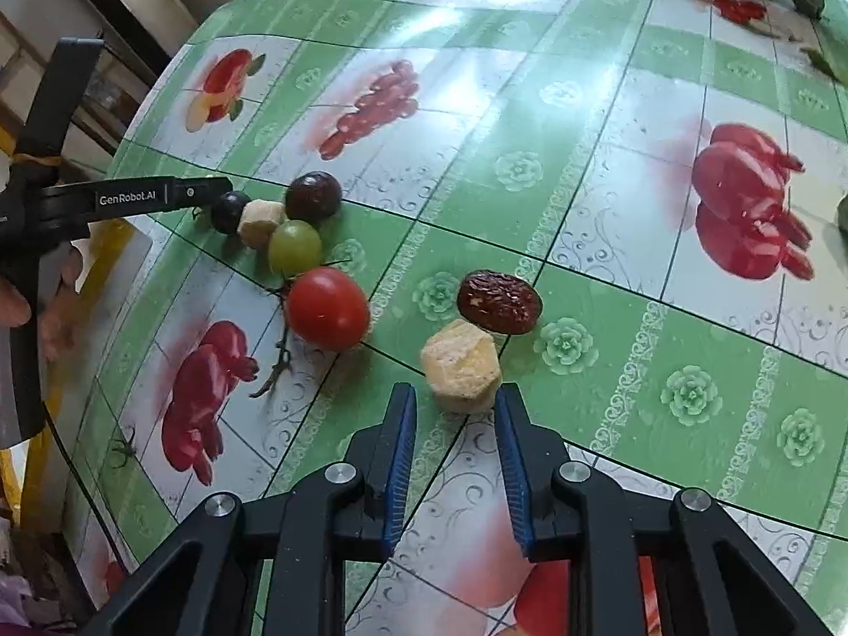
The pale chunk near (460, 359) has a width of 2.3 cm.
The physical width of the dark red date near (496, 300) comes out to 2.0 cm.
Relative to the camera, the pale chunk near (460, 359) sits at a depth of 12.7 cm.
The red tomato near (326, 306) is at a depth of 14.5 cm.
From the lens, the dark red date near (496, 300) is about 13.6 cm away.
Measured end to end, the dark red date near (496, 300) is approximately 3.0 cm.
